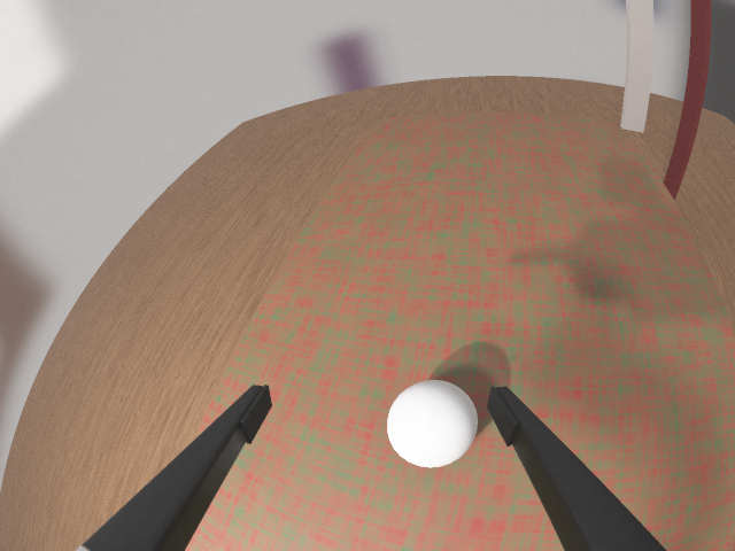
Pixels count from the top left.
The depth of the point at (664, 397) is 15 cm.
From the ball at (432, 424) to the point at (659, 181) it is 55 cm.
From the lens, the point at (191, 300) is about 171 cm away.
